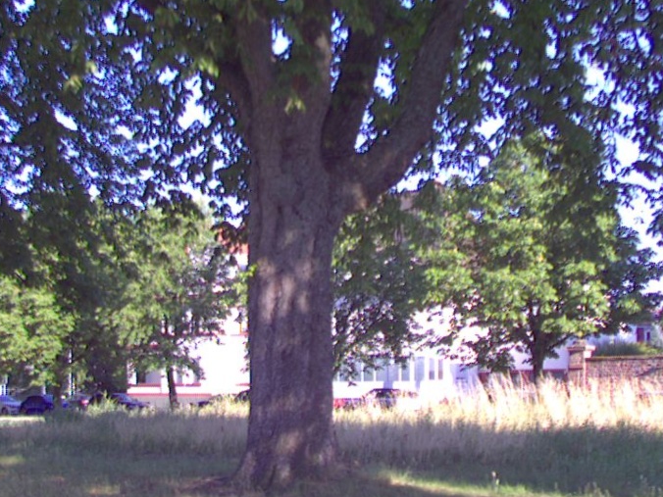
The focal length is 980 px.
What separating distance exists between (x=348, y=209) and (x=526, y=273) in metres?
23.1

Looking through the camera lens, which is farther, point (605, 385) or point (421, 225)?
point (605, 385)

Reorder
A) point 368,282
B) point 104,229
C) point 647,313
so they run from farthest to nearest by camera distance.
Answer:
point 647,313 → point 104,229 → point 368,282

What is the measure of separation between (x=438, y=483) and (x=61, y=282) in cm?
928

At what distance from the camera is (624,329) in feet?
107

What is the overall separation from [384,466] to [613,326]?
2118 centimetres

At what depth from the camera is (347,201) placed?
11287 mm

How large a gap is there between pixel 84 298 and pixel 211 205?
7.27 metres

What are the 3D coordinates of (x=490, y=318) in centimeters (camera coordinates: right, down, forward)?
(543, 234, 3387)

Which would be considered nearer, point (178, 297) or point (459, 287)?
point (459, 287)

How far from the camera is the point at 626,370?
4911 centimetres

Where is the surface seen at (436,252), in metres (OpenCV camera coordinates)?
(1.91, 0.09, 18.21)

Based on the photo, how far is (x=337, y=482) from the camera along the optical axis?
10.3m

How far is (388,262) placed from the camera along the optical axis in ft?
55.5

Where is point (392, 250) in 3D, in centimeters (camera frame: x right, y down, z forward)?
(102, 5, 1665)

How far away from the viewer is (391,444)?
1697 centimetres

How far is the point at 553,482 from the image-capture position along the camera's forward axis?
12.7 meters

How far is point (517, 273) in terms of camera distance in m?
36.4

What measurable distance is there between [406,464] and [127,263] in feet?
27.5

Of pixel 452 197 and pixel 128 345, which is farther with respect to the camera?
pixel 128 345

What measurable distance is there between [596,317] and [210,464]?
62.6 ft

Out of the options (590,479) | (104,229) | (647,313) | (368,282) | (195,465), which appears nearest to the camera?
(590,479)

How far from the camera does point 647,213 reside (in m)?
13.4
